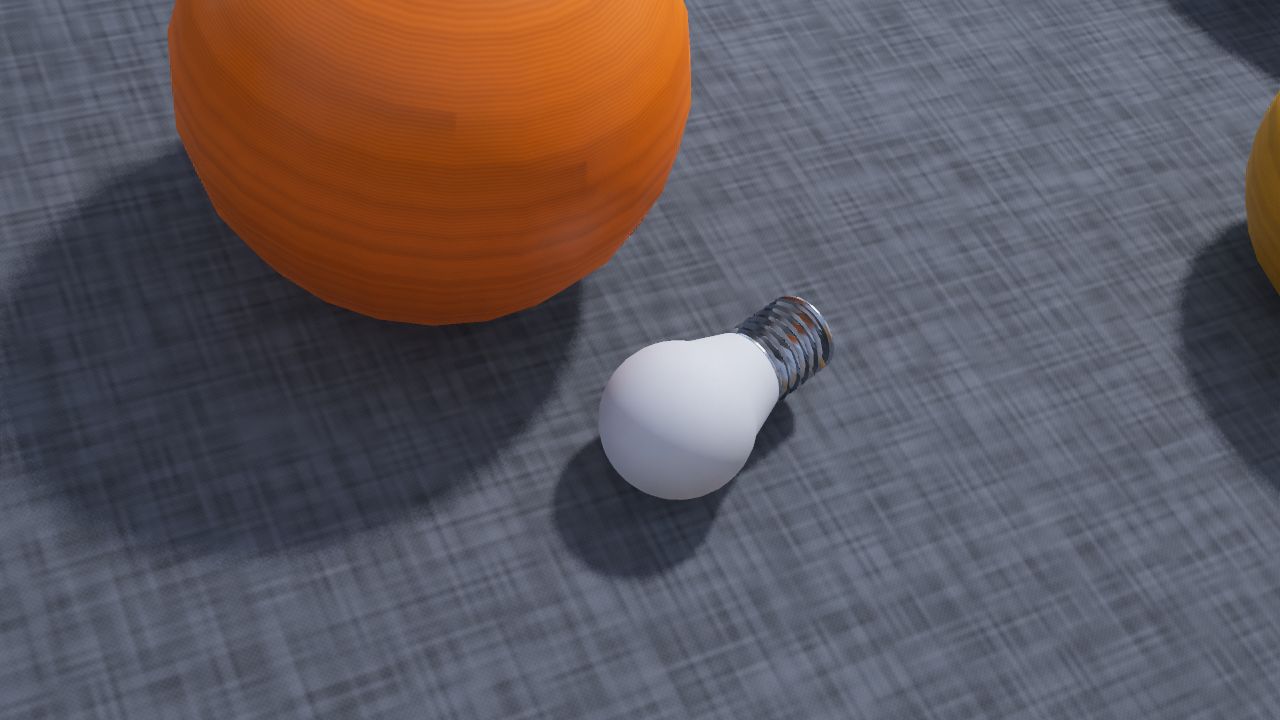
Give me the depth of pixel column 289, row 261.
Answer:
~0.23 meters
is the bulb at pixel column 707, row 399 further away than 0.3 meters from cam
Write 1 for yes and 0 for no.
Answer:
0
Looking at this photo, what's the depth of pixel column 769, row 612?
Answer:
~0.24 meters
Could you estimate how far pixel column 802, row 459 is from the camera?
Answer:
~0.26 meters
